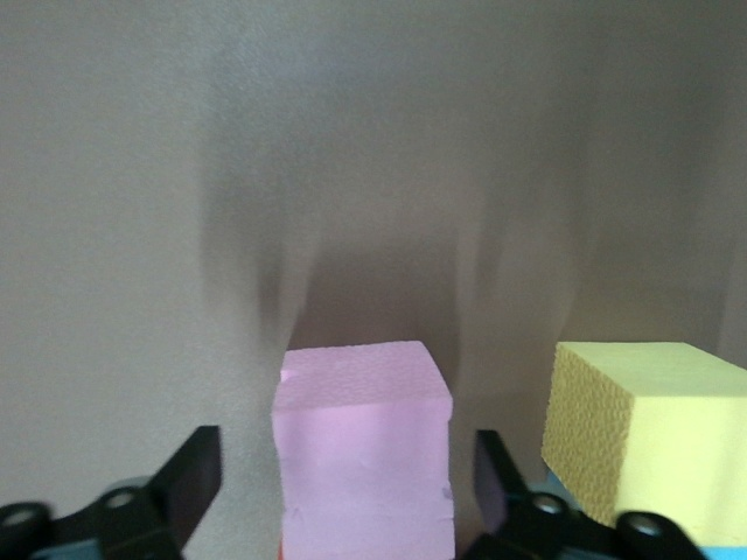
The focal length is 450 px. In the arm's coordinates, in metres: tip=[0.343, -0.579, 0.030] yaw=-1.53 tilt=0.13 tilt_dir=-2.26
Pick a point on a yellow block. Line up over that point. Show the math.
Yellow block: at (647, 425)
Going straight down, the gripper lands at: (348, 455)
Offset right in the picture ≈ 0.102 m
Offset up in the picture ≈ 0.014 m
Picture right, in the arm's axes = (cos(yaw), sin(yaw)) = (cos(-1.53), sin(-1.53)) = (0.041, -0.999)
Picture up, in the arm's axes = (-sin(yaw), cos(yaw)) = (0.999, 0.041)
Move = offset right × picture right + offset up × picture up = 0.102 × (0.041, -0.999) + 0.014 × (0.999, 0.041) = (0.018, -0.101) m
Target = tip + move = (0.343, -0.579) + (0.018, -0.101) = (0.361, -0.680) m
Length of the move = √(0.018² + (-0.101)²) = 0.103 m
Lined up before moving (within 0.02 m)? 0.103 ≥ 0.02, so no
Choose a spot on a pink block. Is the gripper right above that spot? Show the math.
Pink block: at (362, 413)
Going straight down, the gripper lands at: (348, 455)
Offset right in the picture ≈ 0.004 m
Offset up in the picture ≈ 0.029 m
Picture right, in the arm's axes = (cos(yaw), sin(yaw)) = (cos(-1.53), sin(-1.53)) = (0.041, -0.999)
Picture up, in the arm's axes = (-sin(yaw), cos(yaw)) = (0.999, 0.041)
Move = offset right × picture right + offset up × picture up = 0.004 × (0.041, -0.999) + 0.029 × (0.999, 0.041) = (0.029, -0.003) m
Target = tip + move = (0.343, -0.579) + (0.029, -0.003) = (0.372, -0.582) m
Length of the move = √(0.029² + (-0.003)²) = 0.029 m
Lined up (within 0.02 m)? 0.029 ≥ 0.02, so no
